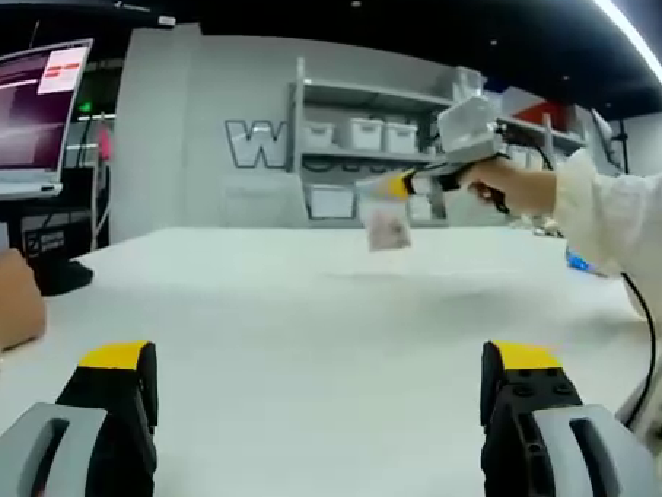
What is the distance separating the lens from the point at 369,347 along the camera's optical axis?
0.823 feet

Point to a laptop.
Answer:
[13, 117]

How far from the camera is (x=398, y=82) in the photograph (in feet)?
10.405

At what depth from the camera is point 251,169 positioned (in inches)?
110.90

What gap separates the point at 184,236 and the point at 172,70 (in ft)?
7.658

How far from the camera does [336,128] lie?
259.6 cm

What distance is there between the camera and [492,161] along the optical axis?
1.063 feet

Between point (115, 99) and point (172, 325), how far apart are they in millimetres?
3391

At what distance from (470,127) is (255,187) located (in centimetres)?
133.8

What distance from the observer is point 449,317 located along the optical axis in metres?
0.314

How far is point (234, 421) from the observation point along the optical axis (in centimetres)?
14.8

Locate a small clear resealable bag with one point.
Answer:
(388, 228)

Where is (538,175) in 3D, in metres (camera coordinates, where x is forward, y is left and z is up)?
(0.294, -0.244, 0.076)

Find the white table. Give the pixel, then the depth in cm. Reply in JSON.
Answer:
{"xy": [312, 299], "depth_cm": 37.7}

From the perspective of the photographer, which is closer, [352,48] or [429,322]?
[429,322]

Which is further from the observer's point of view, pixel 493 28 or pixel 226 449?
pixel 493 28

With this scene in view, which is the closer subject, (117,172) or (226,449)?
(226,449)

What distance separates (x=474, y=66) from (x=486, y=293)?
166.93 inches

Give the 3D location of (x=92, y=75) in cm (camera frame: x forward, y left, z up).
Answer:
(223.3, 264.8, 182.4)

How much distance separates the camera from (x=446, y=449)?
0.126 m
